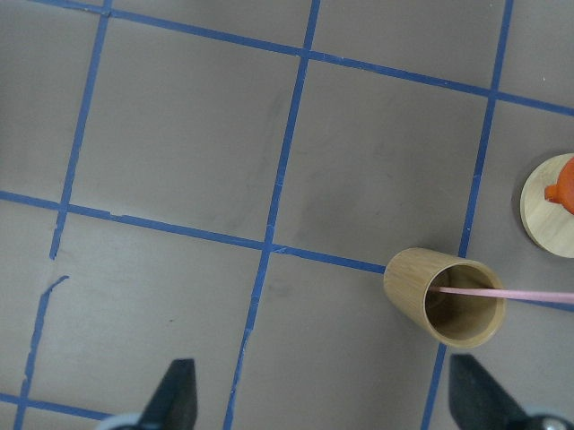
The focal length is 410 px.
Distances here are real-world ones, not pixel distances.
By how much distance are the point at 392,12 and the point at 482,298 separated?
1.144 ft

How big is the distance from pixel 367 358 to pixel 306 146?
0.884 feet

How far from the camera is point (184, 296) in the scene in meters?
0.496

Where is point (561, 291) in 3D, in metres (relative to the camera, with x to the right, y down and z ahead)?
(0.338, 0.100, 0.517)

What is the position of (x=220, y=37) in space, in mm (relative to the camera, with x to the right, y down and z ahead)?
(-86, -210, 495)

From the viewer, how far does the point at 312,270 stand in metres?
0.503

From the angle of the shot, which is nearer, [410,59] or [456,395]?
[456,395]

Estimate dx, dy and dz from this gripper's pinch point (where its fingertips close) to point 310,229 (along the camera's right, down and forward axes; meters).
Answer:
(0.012, -0.039, 0.343)

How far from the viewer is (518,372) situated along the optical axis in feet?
1.691

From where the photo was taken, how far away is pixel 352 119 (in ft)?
1.651

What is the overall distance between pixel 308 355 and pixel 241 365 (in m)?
0.081

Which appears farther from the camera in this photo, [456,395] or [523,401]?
[523,401]

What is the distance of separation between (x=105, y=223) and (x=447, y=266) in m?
0.383

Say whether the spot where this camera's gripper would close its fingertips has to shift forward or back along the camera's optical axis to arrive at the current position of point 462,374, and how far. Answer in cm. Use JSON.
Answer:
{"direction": "back", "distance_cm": 2.5}

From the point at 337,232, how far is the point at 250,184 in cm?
12.0

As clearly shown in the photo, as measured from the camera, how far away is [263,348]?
19.70 inches

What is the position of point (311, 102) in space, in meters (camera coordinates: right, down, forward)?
(0.023, -0.133, 0.501)

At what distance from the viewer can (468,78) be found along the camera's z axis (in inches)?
20.05

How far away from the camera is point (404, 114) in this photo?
0.506m

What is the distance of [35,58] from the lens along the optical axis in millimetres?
487

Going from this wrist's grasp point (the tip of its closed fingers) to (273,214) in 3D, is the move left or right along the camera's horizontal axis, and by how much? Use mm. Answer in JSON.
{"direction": "left", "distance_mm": 33}

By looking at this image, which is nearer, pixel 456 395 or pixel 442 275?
pixel 456 395

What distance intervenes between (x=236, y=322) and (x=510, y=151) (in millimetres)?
397

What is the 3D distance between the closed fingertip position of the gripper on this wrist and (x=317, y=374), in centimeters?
37.1

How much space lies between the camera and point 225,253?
498 millimetres
